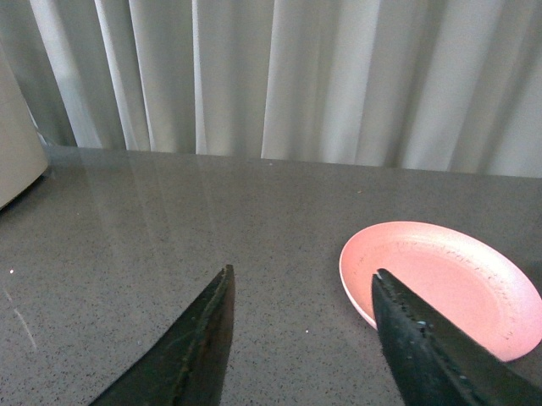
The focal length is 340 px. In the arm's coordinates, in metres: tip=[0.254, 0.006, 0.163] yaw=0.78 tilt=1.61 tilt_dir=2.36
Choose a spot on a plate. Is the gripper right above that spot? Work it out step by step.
Plate: pixel (458, 274)
Spot straight below the gripper: below the image
Gap right in the image: about 0.242 m
Gap up in the image: about 0.270 m
Image right, in the arm's axes = (cos(yaw), sin(yaw)) = (cos(0.78), sin(0.78)) = (0.711, 0.703)
Image up, in the arm's axes = (-sin(yaw), cos(yaw)) = (-0.703, 0.711)
Move = gap right * image right + gap up * image up = 0.242 * (0.711, 0.703) + 0.270 * (-0.703, 0.711) = (-0.018, 0.362) m
Goal = tip + move = (0.254, 0.006) + (-0.018, 0.362) = (0.236, 0.368) m
Length of the move = sqrt((-0.018)^2 + 0.362^2) = 0.362 m
Lined up (within 0.02 m)? 0.362 >= 0.02, so no
